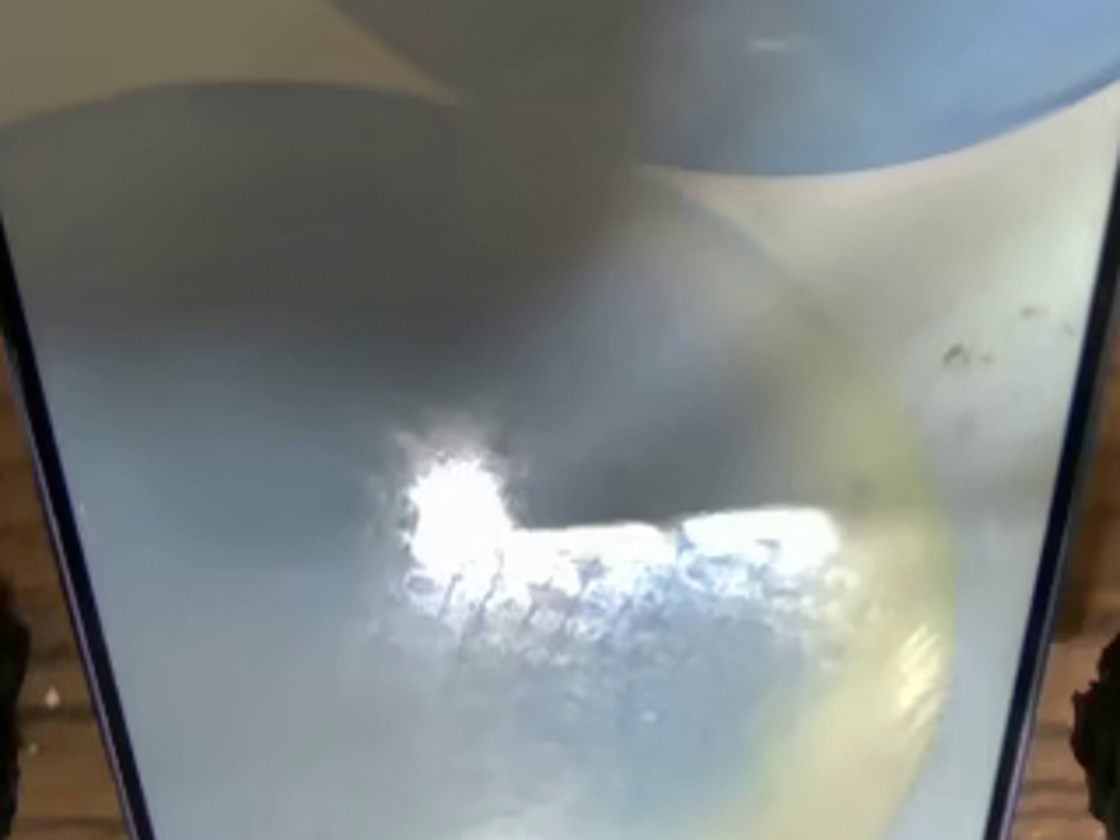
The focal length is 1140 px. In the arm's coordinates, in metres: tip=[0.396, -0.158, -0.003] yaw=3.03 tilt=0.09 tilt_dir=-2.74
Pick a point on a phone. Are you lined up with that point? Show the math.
Phone: pixel (551, 127)
Where the gripper would land: (554, 691)
Error right in the picture ~ 0.000 m
Error up in the picture ~ 0.049 m
Picture right, in the arm's axes = (cos(yaw), sin(yaw)) = (cos(3.03), sin(3.03)) = (-0.994, 0.111)
Picture up, in the arm's axes = (-sin(yaw), cos(yaw)) = (-0.111, -0.994)
Move = error right * picture right + error up * picture up = 0.000 * (-0.994, 0.111) + 0.049 * (-0.111, -0.994) = (-0.005, -0.049) m
Goal = tip + move = (0.396, -0.158) + (-0.005, -0.049) = (0.391, -0.207) m
Length of the move = sqrt((-0.005)**2 + (-0.049)**2) = 0.049 m
Lined up (within 0.02 m)? 0.049 >= 0.02, so no
